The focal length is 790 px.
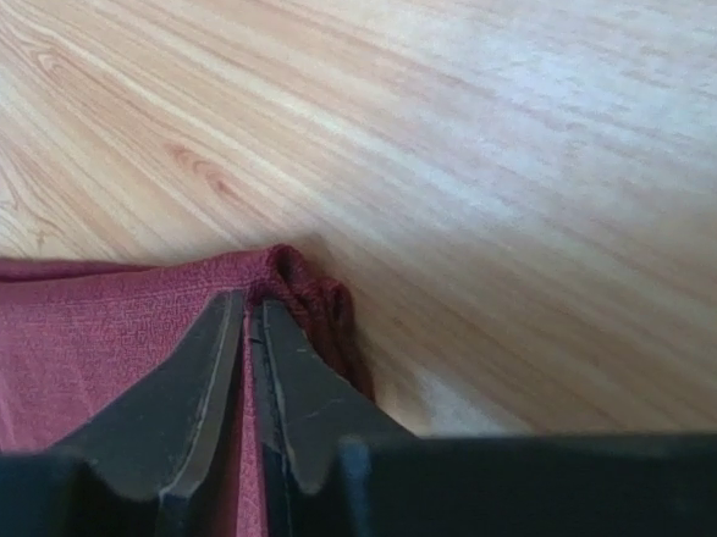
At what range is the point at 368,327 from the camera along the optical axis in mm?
146

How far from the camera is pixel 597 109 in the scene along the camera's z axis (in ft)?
0.337

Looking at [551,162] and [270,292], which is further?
[270,292]

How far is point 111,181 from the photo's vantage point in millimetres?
205

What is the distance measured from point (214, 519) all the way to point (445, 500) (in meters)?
0.057

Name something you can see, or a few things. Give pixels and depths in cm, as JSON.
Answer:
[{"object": "cloth", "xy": [69, 327], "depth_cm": 23.7}]

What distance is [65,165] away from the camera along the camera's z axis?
0.223m

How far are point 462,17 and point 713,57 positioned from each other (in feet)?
0.114

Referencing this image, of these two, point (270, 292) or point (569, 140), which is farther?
point (270, 292)

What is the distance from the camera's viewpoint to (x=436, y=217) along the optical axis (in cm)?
12.7

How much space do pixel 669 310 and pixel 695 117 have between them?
2.4 centimetres

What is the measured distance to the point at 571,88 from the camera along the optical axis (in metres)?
0.104

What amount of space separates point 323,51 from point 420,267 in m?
0.041

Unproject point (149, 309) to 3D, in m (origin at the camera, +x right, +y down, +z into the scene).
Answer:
(-0.053, 0.010, 0.196)

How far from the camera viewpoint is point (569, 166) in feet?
0.354

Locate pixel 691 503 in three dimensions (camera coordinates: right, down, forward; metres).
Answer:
(0.013, 0.010, 0.035)

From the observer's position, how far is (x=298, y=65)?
5.49 inches

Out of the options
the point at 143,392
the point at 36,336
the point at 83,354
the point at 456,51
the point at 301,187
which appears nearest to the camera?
the point at 143,392
